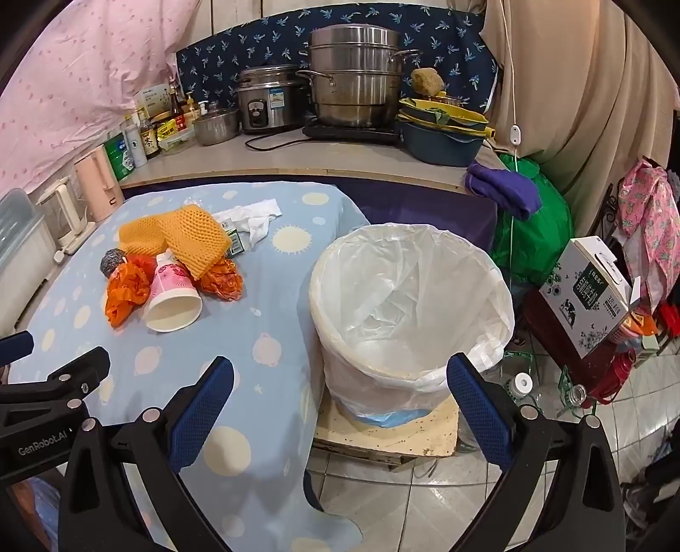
The distance from the camera to the point at <388, 265> is 42.4 centimeters.
The distance from the camera to the stained board at <383, 433> is 40.9 centimeters.
The distance from the camera to the tiled floor at <425, 501> is 63.9 centimeters.
